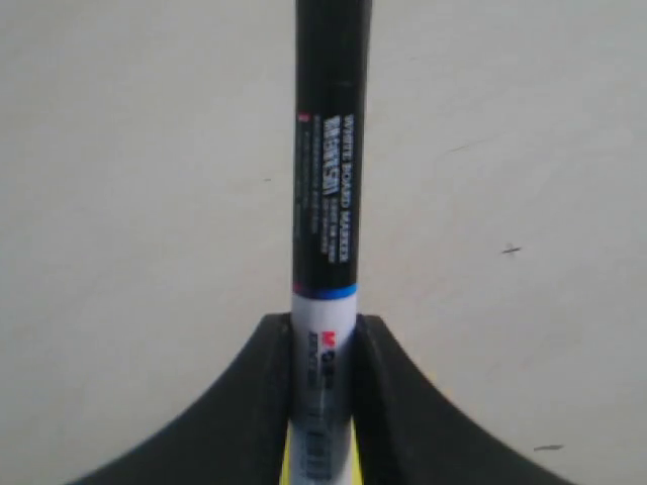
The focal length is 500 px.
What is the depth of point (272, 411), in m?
0.081
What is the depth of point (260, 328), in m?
0.106
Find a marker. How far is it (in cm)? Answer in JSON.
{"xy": [331, 25], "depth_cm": 8.9}
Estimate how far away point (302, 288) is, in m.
0.102
